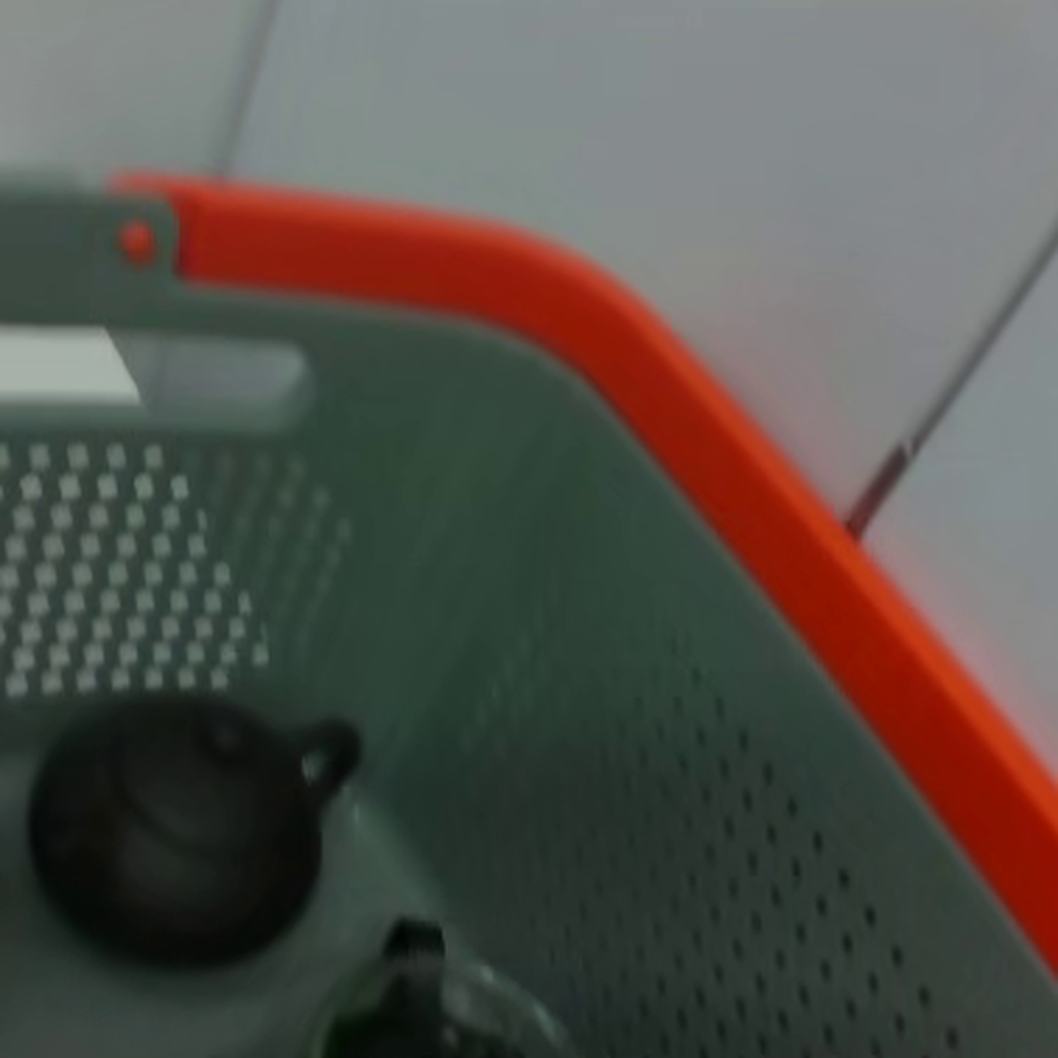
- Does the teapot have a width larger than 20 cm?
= nope
